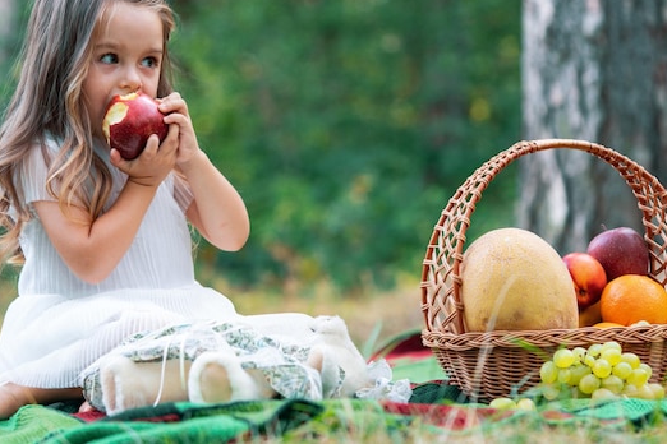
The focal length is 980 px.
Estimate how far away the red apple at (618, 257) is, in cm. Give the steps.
Endpoints: (586, 251), (648, 251)
True span ≈ 18.5 cm
Span in the image = 648 − 586 = 62 px
Distance from the camera = focal length × true span / span in the image = 980 × 18.5 / 62 = 292.4 cm
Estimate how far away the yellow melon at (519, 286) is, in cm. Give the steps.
Endpoints: (461, 280), (572, 280)
True span ≈ 29.0 cm
Span in the image = 572 − 461 = 111 px
Distance from the camera = focal length × true span / span in the image = 980 × 29.0 / 111 = 256.0 cm
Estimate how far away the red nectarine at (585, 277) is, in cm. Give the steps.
Endpoints: (573, 252), (591, 305)
True span ≈ 16.3 cm
Span in the image = √((591 − 573)² + (305 − 252)²) = 56 px
Distance from the camera = focal length × true span / span in the image = 980 × 16.3 / 56 = 285.2 cm
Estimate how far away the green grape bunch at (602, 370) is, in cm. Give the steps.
Endpoints: (541, 384), (661, 385)
True span ≈ 29.9 cm
Span in the image = √((661 − 541)² + (385 − 384)²) = 120 px
Distance from the camera = focal length × true span / span in the image = 980 × 29.9 / 120 = 244.2 cm
